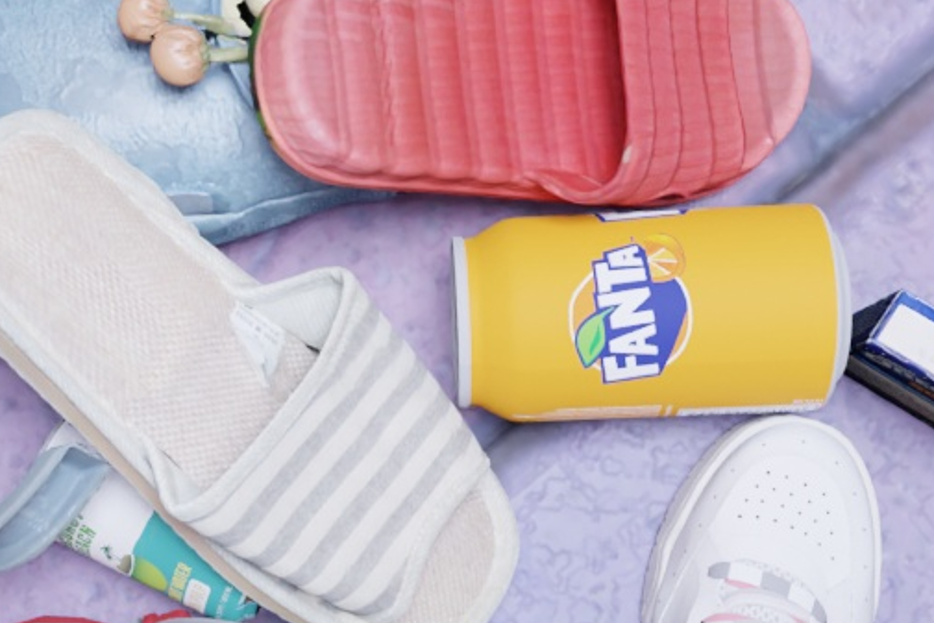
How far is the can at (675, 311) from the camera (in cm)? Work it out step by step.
Edge pixels: (456, 322), (850, 304)
Physical size ≈ 15.1 cm
Size in the image = √((850 - 456)² + (322 - 304)²) = 394 px
Focal length ≈ 1700 px
Distance = focal length × physical size / size in the image = 1700 × 15.1 / 394 = 65.2 cm
